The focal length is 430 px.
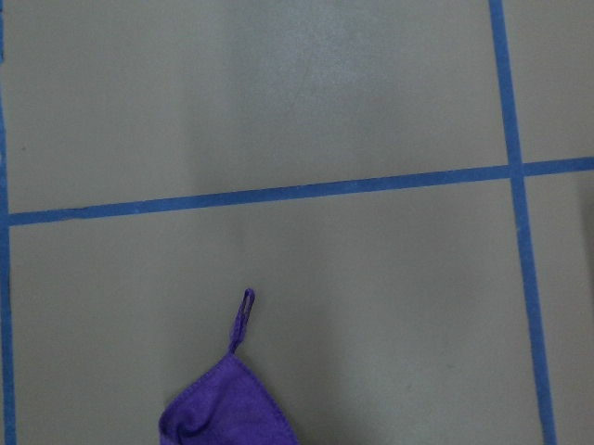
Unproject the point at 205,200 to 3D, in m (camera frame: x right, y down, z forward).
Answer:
(-0.072, -0.016, 0.333)

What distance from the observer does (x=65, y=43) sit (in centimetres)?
35.1

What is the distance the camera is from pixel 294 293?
0.324m

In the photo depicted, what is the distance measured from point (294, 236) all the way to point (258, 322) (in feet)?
0.230

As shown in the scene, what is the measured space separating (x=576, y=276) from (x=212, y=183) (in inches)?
10.90

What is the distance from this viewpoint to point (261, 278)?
1.071 feet

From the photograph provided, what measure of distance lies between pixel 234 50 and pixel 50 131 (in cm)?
16.3

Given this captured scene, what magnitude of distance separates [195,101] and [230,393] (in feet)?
0.743

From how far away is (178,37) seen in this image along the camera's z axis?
1.125ft

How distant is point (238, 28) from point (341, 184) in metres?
0.149

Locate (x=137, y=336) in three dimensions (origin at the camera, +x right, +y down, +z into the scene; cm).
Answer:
(-12.4, 9.0, 33.2)

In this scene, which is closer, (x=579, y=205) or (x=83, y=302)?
(x=579, y=205)

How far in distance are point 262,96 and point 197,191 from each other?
8.9 centimetres

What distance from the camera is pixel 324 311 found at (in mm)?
321

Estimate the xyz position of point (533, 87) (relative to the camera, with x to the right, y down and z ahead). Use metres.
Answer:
(0.174, -0.099, 0.317)

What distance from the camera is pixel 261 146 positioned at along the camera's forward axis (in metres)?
0.332

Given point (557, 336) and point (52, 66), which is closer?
point (557, 336)

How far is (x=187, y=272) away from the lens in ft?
1.088

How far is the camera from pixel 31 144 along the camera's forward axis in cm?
34.8

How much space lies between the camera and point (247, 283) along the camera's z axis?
1.073 ft

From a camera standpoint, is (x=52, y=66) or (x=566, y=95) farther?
(x=52, y=66)
